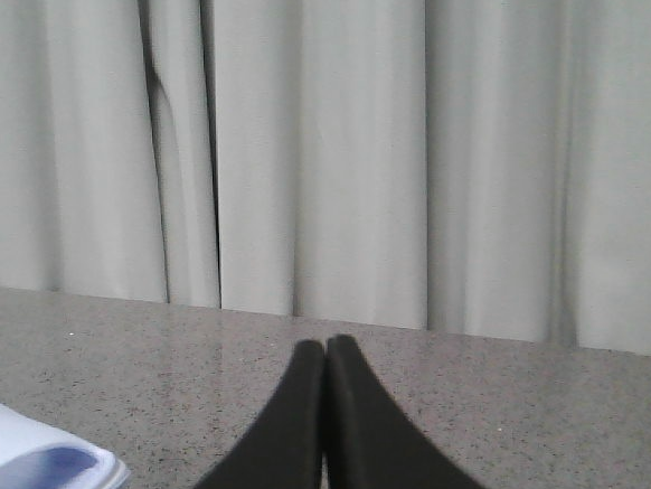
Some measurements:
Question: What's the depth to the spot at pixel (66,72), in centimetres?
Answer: The spot at pixel (66,72) sits about 70.0 cm away.

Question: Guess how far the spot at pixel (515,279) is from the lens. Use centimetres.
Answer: The depth is 61.6 cm.

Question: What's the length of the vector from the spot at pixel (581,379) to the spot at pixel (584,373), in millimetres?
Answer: I'd say 17 mm.

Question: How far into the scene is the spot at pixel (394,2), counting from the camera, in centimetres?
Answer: Somewhere near 57.9 cm.

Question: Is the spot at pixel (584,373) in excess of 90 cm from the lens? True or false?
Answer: false

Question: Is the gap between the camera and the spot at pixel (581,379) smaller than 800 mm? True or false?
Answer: true

